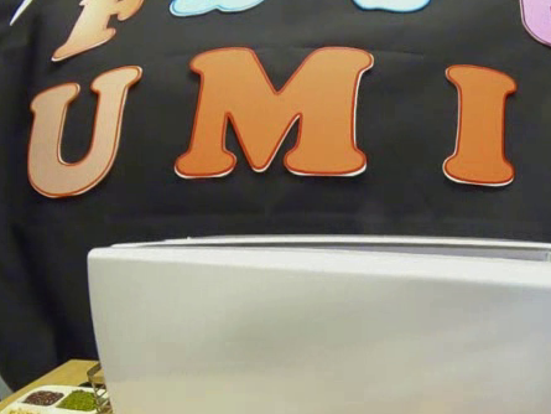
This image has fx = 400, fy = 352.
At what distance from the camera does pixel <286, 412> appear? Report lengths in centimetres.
Approximately 15.3 cm.

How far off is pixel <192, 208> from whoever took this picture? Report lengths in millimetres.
Depth: 785 mm.

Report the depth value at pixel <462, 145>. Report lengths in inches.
About 27.6 in from the camera.

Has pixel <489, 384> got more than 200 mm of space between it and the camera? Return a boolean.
false

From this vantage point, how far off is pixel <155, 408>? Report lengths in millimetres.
Depth: 215 mm.

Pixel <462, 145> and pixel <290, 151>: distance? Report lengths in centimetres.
About 33.0 cm apart.

